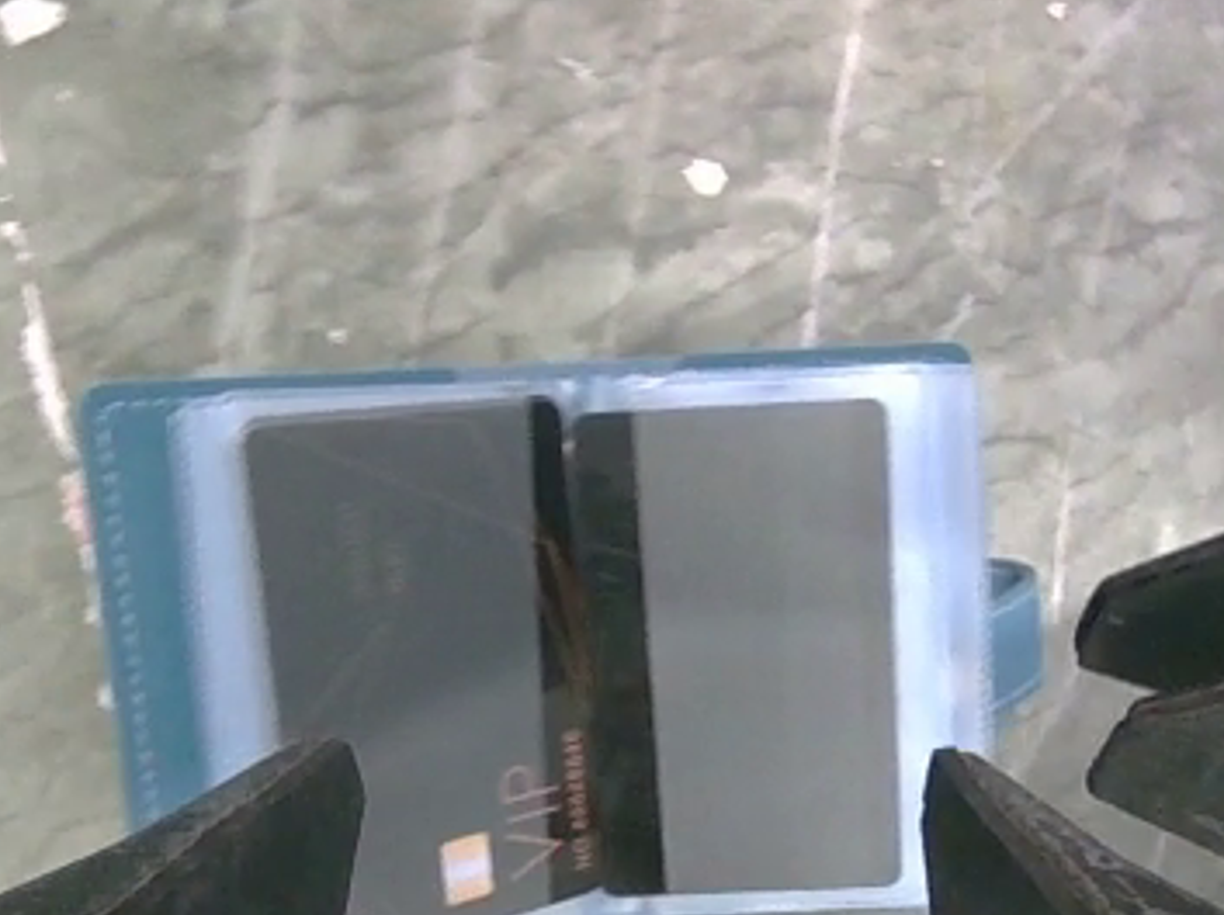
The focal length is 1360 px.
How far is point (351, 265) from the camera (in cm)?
21.6
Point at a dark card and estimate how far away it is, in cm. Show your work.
Position in the image: (410, 525)
Opposite edges: (275, 697), (588, 662)
Span in the image = √((588 − 275)² + (697 − 662)²) = 315 px
Physical span ≈ 5.3 cm
Depth = focal length × physical span / span in the image = 1360 × 5.3 / 315 = 22.9 cm
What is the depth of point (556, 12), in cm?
23.0
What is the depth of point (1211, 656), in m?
0.196
